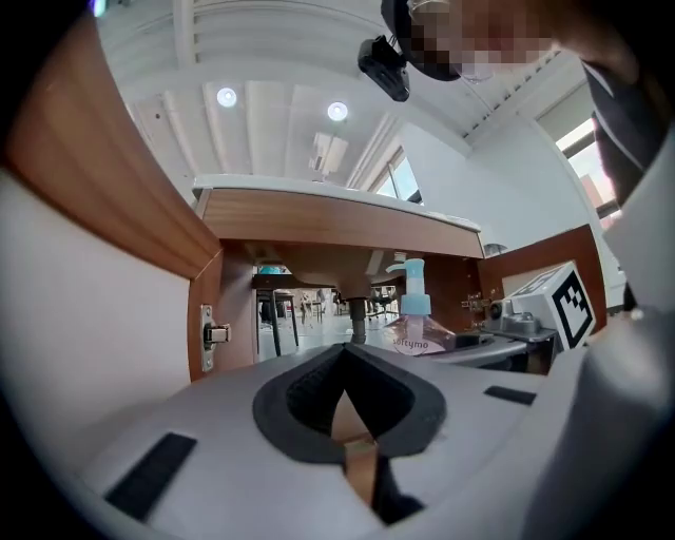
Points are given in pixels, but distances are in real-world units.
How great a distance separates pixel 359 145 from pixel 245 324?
595.0cm

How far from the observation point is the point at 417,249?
23.5 centimetres

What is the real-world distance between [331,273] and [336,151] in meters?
5.588

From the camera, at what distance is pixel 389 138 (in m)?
3.669

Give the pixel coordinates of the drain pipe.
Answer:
(359, 313)

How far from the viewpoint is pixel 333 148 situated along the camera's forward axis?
4.356 m

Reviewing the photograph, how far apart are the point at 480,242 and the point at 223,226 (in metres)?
0.517

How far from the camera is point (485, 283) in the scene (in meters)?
0.306

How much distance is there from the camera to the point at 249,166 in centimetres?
535.9

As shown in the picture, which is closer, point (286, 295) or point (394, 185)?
point (286, 295)

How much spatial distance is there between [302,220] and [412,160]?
402.0cm

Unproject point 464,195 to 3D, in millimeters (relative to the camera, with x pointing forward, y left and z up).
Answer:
(2016, -1957, 1120)

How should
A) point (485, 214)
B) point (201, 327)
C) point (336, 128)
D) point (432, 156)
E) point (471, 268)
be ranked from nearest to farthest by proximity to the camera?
point (201, 327), point (471, 268), point (485, 214), point (432, 156), point (336, 128)

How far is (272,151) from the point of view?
4913mm

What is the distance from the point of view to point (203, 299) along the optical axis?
11.5cm

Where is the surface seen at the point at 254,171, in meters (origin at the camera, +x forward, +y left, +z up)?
(5.553, 3.544, 3.945)

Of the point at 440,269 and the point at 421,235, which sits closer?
the point at 421,235

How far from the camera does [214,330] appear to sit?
0.130 m
